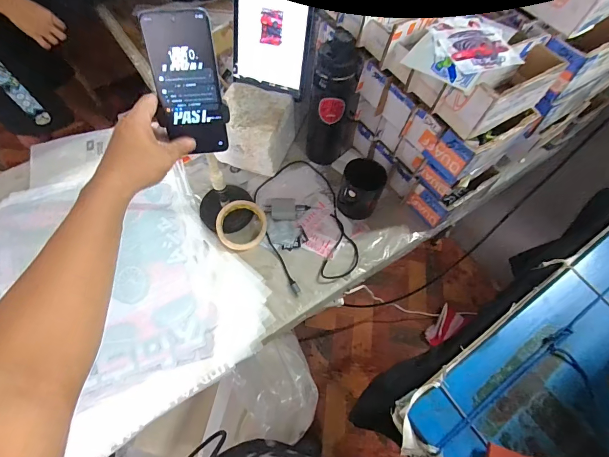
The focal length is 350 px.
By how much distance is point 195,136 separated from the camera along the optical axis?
469 millimetres

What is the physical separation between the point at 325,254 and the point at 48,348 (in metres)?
0.471

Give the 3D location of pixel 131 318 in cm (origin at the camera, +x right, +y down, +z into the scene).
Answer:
(-29.2, 15.2, 59.2)

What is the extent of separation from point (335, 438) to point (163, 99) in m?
1.187

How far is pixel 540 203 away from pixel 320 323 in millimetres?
854

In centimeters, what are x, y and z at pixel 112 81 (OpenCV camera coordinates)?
(-90.2, -69.0, 165.1)

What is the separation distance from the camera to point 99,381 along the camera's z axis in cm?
54.3

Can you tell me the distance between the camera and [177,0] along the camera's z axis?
1137mm

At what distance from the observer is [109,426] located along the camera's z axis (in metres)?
0.520

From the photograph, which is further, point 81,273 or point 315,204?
point 315,204

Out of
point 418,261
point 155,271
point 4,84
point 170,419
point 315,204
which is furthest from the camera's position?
point 418,261

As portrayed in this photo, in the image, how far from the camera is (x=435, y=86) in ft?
1.653

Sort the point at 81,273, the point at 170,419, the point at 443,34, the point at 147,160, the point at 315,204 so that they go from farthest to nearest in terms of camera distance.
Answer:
the point at 170,419 → the point at 315,204 → the point at 443,34 → the point at 147,160 → the point at 81,273

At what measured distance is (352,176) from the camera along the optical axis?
0.667m

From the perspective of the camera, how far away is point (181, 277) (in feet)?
2.072

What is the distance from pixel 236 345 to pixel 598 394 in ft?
1.582

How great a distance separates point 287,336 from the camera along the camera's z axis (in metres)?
1.136

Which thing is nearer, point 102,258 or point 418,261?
point 102,258

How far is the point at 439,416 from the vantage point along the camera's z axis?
1.298 feet

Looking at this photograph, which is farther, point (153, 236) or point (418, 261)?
point (418, 261)

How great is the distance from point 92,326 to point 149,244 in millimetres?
344

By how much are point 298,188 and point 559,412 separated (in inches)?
21.64

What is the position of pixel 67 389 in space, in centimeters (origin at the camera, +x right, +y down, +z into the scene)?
(-19.4, 13.1, 28.7)
